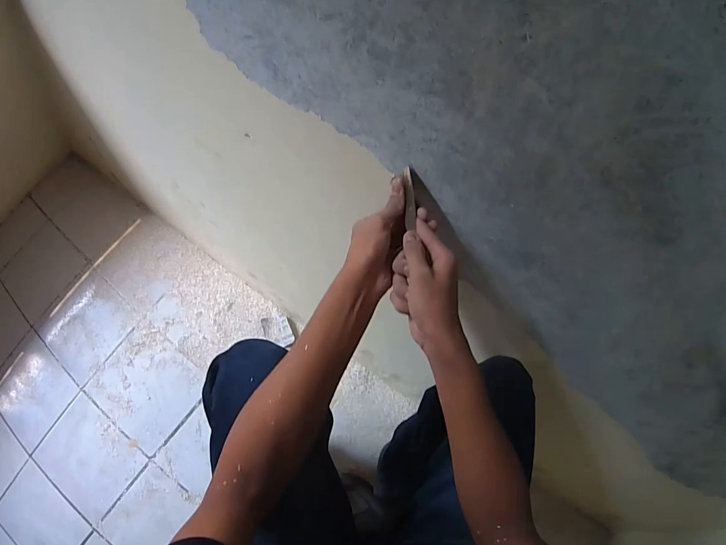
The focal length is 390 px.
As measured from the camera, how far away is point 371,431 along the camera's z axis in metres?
1.015

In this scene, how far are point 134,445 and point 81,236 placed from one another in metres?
0.741

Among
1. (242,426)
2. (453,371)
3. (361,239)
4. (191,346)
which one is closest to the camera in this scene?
(242,426)

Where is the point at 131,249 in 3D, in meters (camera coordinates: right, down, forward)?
(-0.752, -0.079, 1.096)

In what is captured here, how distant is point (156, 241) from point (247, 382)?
92.3 centimetres

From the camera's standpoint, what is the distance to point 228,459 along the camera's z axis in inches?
13.02

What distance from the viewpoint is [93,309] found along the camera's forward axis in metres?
0.977

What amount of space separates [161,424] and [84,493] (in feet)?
1.116

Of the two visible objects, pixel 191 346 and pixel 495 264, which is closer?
pixel 495 264

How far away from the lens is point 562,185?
0.355 m

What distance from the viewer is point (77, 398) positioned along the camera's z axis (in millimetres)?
850

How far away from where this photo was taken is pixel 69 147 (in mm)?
1134

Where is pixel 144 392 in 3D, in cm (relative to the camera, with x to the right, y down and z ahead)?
(-61.4, 34.2, 92.7)

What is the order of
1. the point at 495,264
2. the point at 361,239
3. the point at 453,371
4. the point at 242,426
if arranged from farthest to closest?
the point at 495,264 → the point at 361,239 → the point at 453,371 → the point at 242,426

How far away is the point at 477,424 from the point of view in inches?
15.04

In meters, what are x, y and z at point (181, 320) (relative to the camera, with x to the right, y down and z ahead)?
(-0.532, 0.140, 1.039)

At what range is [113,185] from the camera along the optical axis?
1.159 metres

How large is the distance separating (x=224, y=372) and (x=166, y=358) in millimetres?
687

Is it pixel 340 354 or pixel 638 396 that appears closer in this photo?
pixel 340 354

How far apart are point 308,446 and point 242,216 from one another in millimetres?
560

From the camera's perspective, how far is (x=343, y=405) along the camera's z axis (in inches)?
40.85

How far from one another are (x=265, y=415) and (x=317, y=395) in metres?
0.062

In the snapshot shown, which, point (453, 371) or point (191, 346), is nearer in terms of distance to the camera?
point (453, 371)
